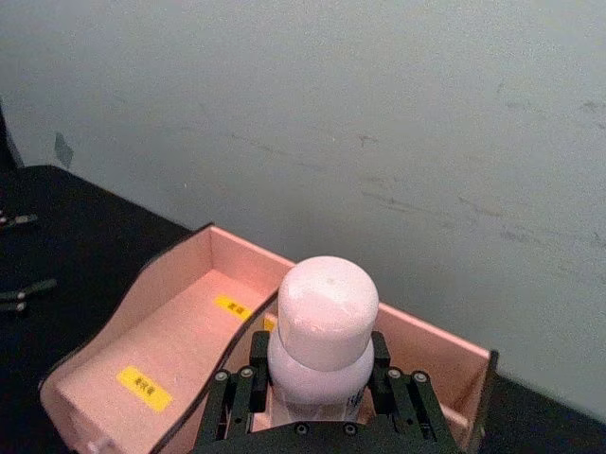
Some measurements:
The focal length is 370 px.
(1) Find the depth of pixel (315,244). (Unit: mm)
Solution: Around 477 mm.
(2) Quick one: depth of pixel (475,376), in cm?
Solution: 27.3 cm or so.
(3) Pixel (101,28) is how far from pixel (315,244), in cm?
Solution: Around 41.6 cm, point to point.
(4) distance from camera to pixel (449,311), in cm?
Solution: Roughly 41.6 cm.
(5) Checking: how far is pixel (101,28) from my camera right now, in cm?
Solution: 50.6 cm or so.
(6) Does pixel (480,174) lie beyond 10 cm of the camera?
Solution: Yes
